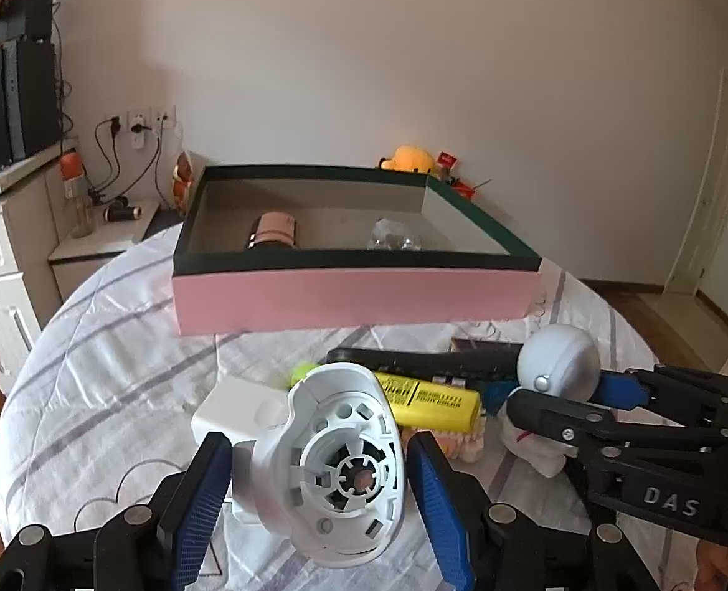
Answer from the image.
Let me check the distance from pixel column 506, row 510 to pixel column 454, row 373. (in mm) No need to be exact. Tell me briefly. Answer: I get 137 mm.
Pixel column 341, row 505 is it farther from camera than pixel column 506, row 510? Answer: yes
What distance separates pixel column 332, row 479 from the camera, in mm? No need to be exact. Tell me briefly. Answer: 99 mm from the camera.
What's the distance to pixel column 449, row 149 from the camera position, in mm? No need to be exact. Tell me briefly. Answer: Looks like 1434 mm.
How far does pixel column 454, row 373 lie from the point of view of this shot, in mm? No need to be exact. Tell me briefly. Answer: The camera is 211 mm from pixel column 454, row 373.
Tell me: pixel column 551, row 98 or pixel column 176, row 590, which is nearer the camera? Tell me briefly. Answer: Looks like pixel column 176, row 590.
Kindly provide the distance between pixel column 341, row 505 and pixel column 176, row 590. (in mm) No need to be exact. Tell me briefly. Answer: Looks like 53 mm.
